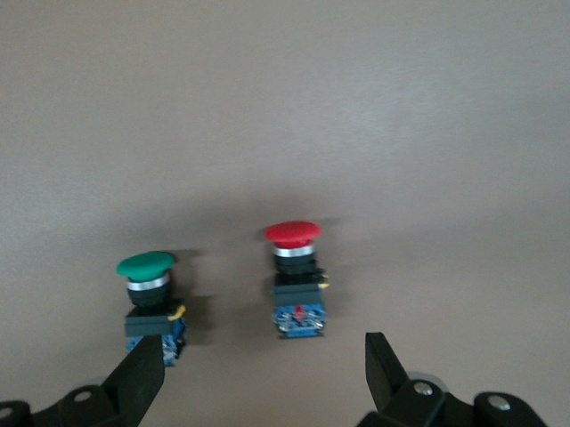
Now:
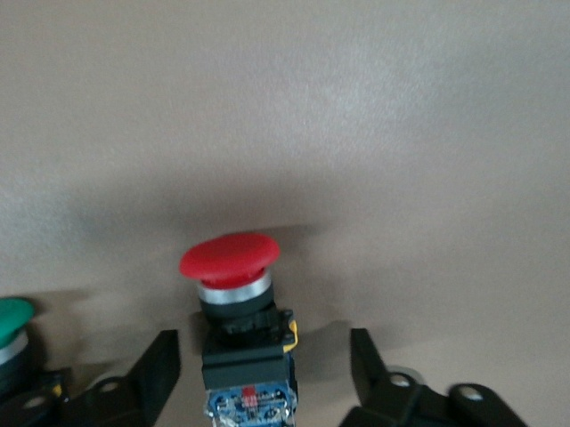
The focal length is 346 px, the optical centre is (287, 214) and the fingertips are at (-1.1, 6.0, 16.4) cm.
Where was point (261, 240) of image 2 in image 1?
[309, 224]
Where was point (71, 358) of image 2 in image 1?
[187, 292]
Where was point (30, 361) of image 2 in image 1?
[169, 290]
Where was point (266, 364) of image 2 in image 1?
[308, 293]
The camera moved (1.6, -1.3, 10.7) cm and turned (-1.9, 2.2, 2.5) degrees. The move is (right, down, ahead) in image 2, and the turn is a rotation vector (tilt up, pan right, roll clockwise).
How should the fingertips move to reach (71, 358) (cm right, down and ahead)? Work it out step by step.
Same point in image 1: (187, 292)
Lens distortion: small
Without the rotation = (187, 292) rotated by (1.9, -2.2, -2.5) degrees = (176, 285)
Disparity in x = 176 - 71 = 105 px
Pixels from centre = 176 - 287 = -111 px
Depth = (focal length · move right - pixels from centre · move ahead) / disparity = (346 · 1.6 - (-111) · 10.7) / 105 = (553.6 - (-1187.7)) / 105 = 1741.3 / 105 = 16.6 cm
Right of the camera ≈ -10.5 cm
Down from the camera ≈ 7.0 cm
Offset = (right, down, depth) - fingertips = (-10.5, 7.0, 16.6) - (-1.1, 6.0, 16.4) = (-9.4, 1.0, 0.2) cm
Between the fingers? no
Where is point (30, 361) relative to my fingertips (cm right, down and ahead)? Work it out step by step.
Same point in image 1: (169, 290)
Lens distortion: small
Without the rotation = (169, 290) rotated by (1.9, -2.2, -2.5) degrees = (158, 284)
Disparity in x = 158 - 30 = 128 px
Pixels from centre = 158 - 287 = -129 px
Depth = (focal length · move right - pixels from centre · move ahead) / disparity = (346 · 1.6 - (-129) · 10.7) / 128 = (553.6 - (-1380.3)) / 128 = 1933.9 / 128 = 15.1 cm
Right of the camera = (x - centre x) · depth / focal length = (30 - 287) · 15.1 / 346 = -11.2 cm
Down from the camera = (y - centre y) · depth / focal length = (361 - 214) · 15.1 / 346 = 6.4 cm
Offset = (right, down, depth) - fingertips = (-11.2, 6.4, 15.1) - (-1.1, 6.0, 16.4) = (-10.1, 0.4, -1.3) cm
Between the fingers? no
